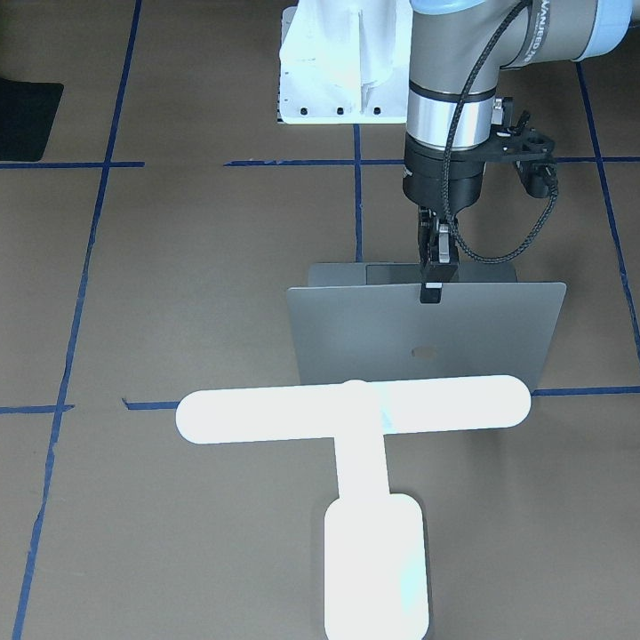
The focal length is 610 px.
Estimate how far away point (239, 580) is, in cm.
73.8
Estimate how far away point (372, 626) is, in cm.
41.8
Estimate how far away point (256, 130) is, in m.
1.02
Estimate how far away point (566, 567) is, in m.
0.76
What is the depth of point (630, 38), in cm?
114.2
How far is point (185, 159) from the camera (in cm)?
98.4
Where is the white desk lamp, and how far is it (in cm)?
(375, 580), 42.5 cm
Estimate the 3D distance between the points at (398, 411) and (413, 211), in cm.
54.5
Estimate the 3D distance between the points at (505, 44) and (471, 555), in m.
0.58
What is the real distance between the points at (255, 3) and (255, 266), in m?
0.55
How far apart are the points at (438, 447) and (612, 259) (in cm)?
40.4
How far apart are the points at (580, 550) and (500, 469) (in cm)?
13.8
